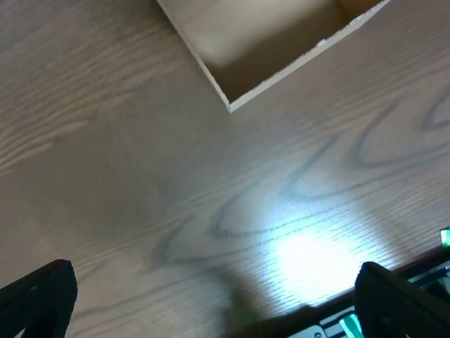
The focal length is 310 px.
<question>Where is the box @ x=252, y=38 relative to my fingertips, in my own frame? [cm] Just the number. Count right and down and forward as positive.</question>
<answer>[5.1, -5.1, 35.1]</answer>
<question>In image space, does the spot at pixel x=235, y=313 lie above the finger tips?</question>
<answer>no</answer>
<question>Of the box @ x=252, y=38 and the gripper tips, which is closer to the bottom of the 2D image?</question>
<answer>the gripper tips</answer>
